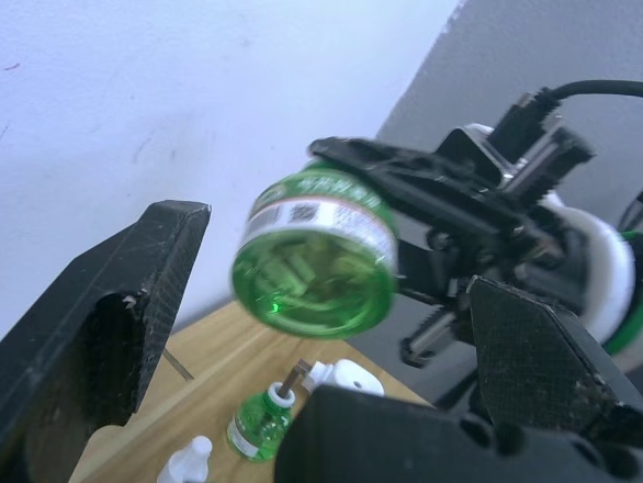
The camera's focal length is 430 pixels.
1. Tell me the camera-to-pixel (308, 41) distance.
0.363 m
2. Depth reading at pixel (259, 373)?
0.422 m
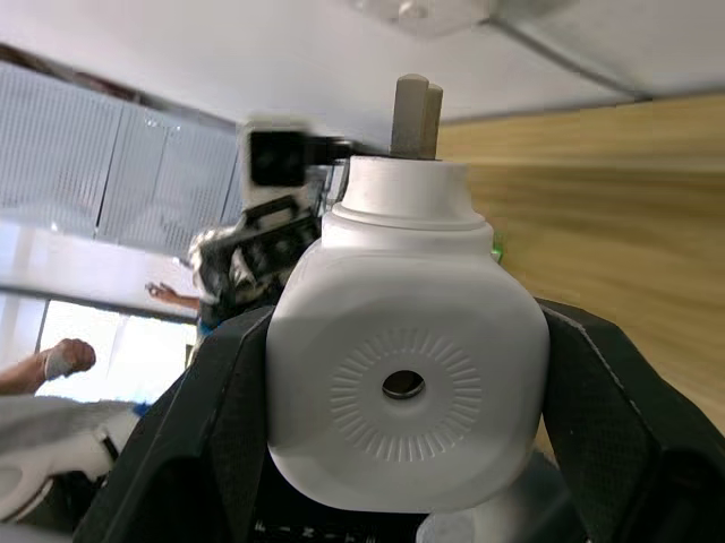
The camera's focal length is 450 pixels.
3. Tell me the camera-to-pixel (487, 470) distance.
0.088 m
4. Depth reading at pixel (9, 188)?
1.161 m
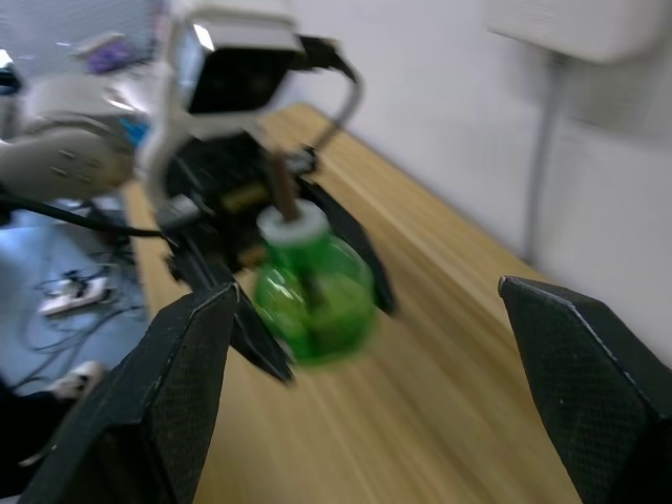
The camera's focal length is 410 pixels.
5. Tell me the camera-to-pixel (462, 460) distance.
0.262 m
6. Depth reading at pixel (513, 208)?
0.332 m
